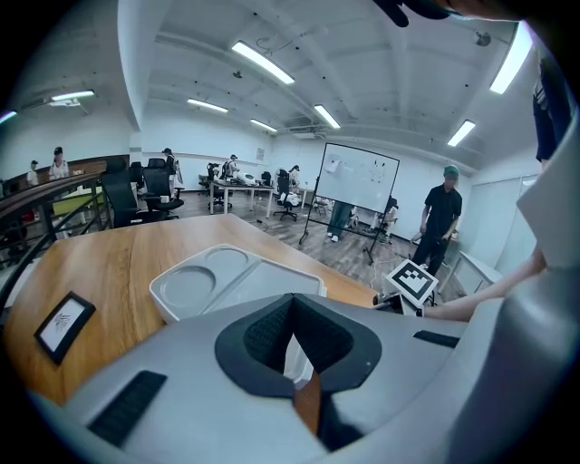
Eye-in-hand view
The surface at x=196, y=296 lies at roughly 174 mm from the camera.
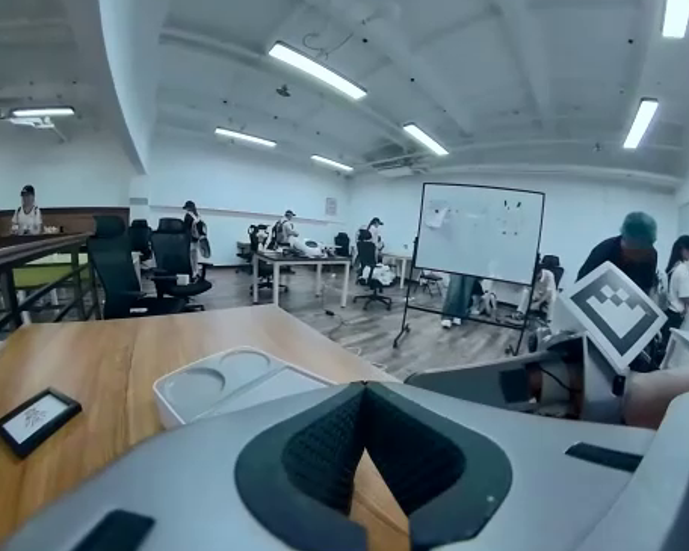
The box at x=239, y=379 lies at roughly 341 mm from the camera.
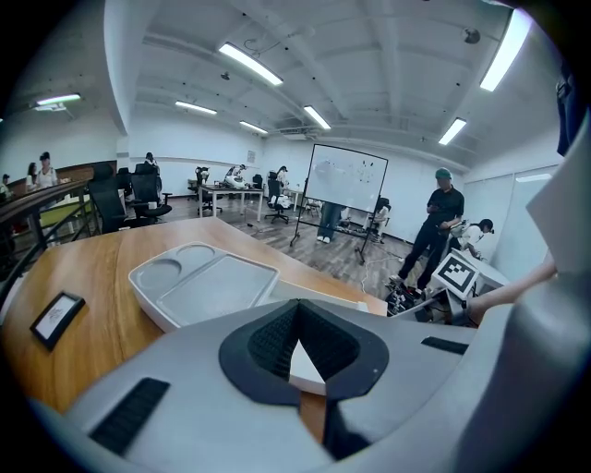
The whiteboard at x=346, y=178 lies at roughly 2258 mm from the camera.
